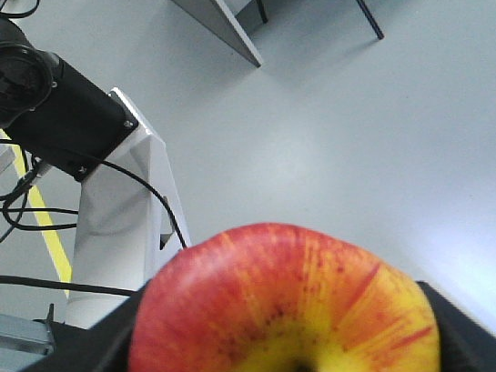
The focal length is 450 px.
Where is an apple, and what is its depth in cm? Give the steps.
Position in the image: (274, 327)
Opposite edges: (135, 328), (437, 328)
Size in pixels = 437 - 135 = 302 px
True size ≈ 6.1 cm
Depth = focal length * true size / size in pixels = 450 * 6.1 / 302 = 9.1 cm
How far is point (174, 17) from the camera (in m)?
1.983
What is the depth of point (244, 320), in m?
0.086
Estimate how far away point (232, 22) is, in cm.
148.2
